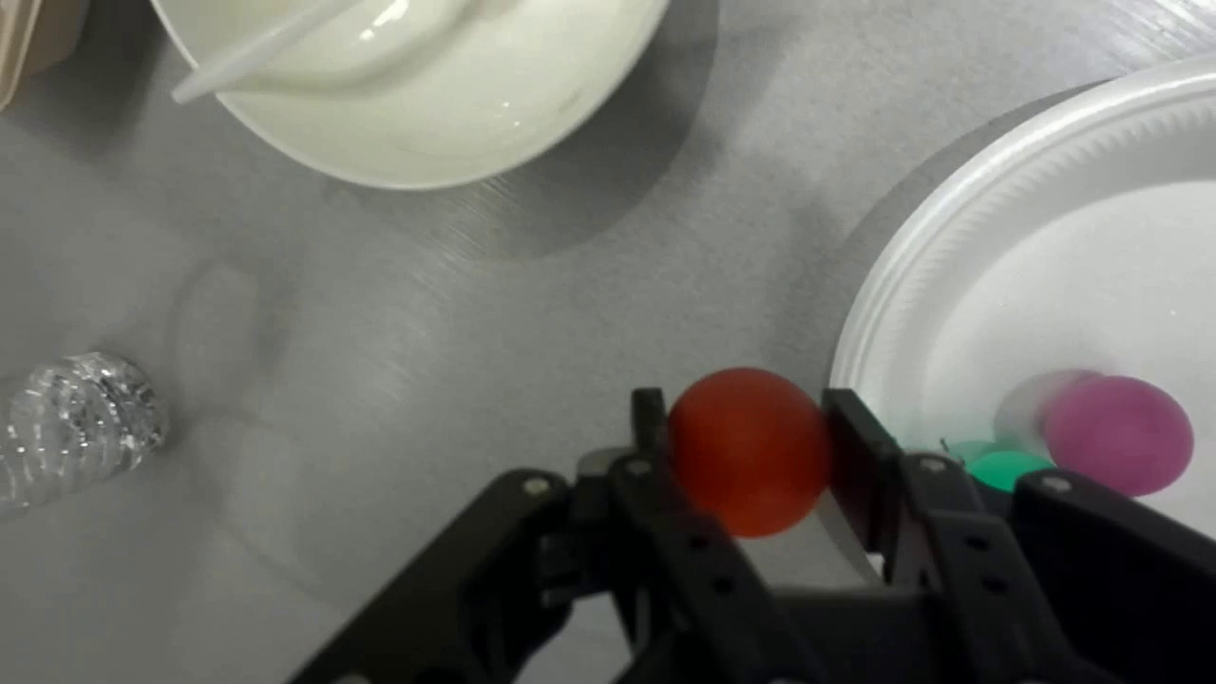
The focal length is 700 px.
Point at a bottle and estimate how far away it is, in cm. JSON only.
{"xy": [81, 427], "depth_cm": 33.4}
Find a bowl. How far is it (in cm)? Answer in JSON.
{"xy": [514, 104], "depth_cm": 25.0}
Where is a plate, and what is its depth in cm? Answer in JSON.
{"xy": [1092, 276], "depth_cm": 23.5}
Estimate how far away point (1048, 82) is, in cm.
22.7
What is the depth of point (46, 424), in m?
0.32
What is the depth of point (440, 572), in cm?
9.8
